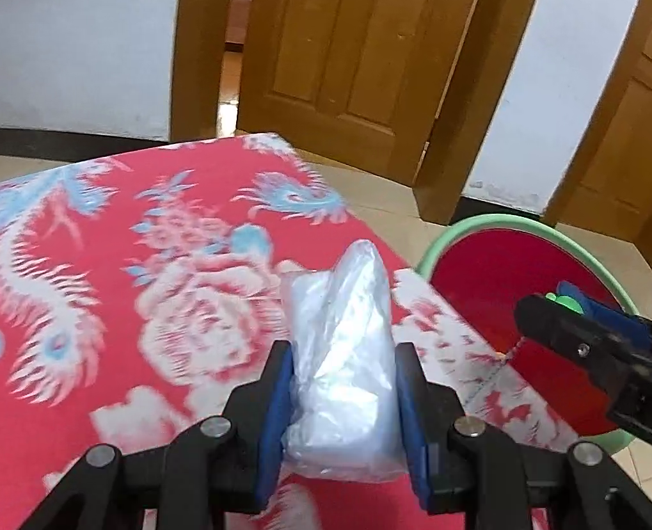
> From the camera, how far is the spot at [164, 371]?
I'd estimate 0.174 metres.
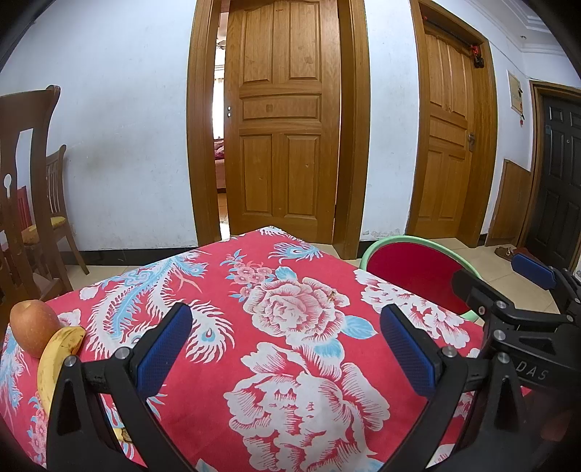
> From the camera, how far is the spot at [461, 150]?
I'd estimate 1.360 metres.
